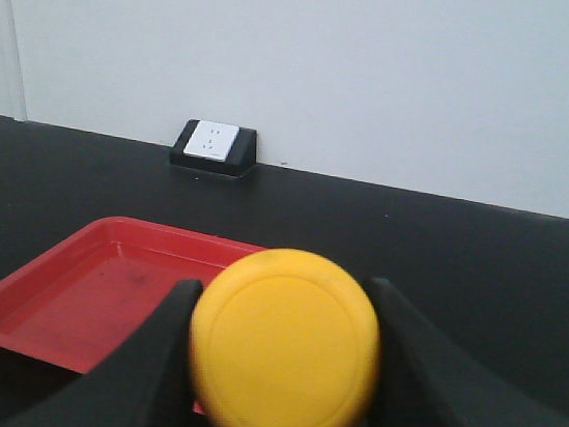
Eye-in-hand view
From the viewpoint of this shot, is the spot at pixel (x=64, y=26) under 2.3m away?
yep

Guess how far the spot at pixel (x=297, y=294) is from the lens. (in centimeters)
9.9cm

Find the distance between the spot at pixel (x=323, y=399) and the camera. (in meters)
0.073m

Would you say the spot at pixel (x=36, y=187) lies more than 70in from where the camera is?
nope

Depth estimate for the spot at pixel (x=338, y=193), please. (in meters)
0.914m

